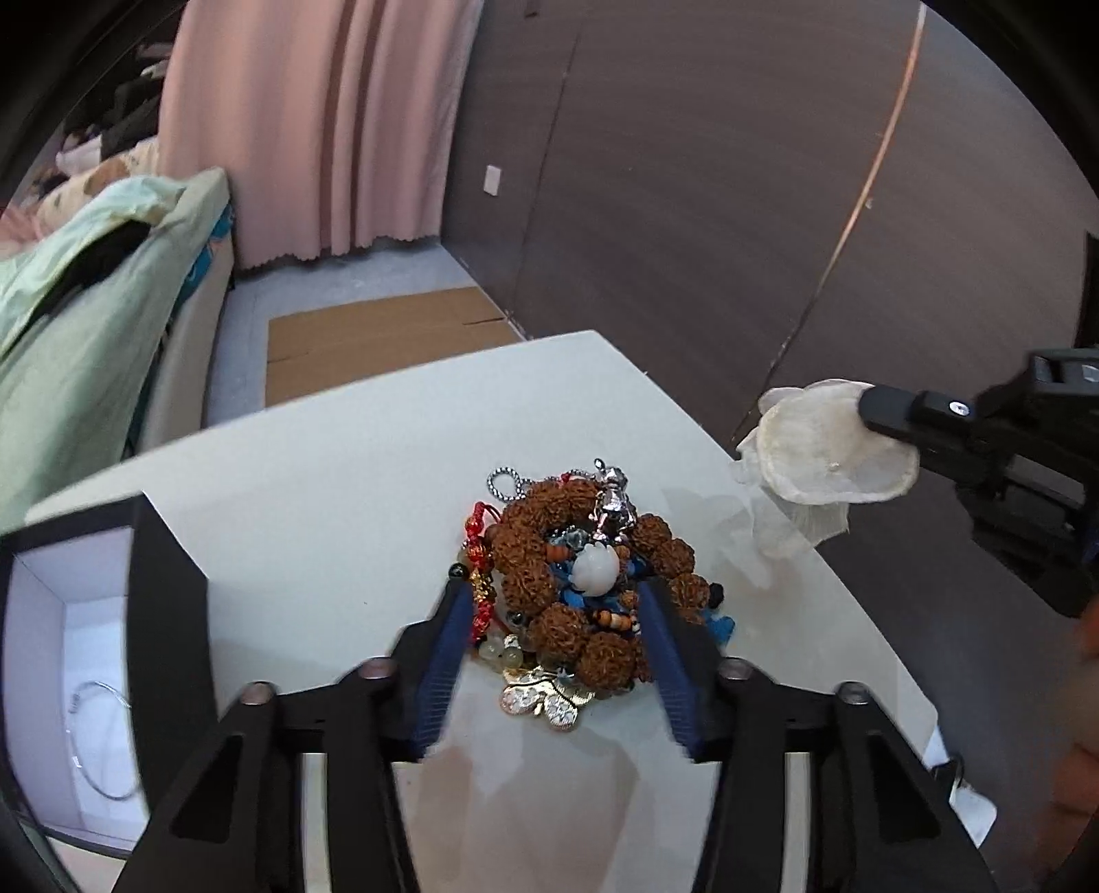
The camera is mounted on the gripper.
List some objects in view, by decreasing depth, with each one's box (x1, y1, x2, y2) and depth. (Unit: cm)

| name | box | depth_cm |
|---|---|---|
| flat brown cardboard | [265, 287, 519, 406] | 90.6 |
| silver figurine charm | [590, 458, 637, 543] | 16.2 |
| gold butterfly charm | [499, 666, 595, 732] | 13.7 |

